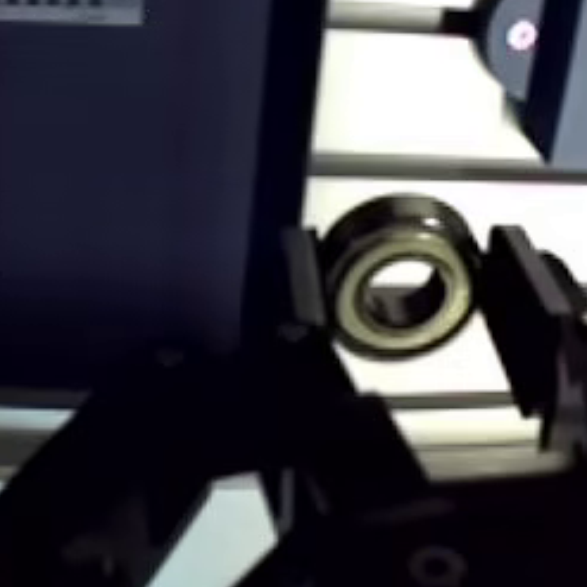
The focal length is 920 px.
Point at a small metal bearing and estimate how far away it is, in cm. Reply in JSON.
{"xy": [398, 324], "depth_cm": 18.0}
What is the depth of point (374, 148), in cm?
29.2
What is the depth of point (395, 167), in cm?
30.4
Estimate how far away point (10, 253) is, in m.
0.29
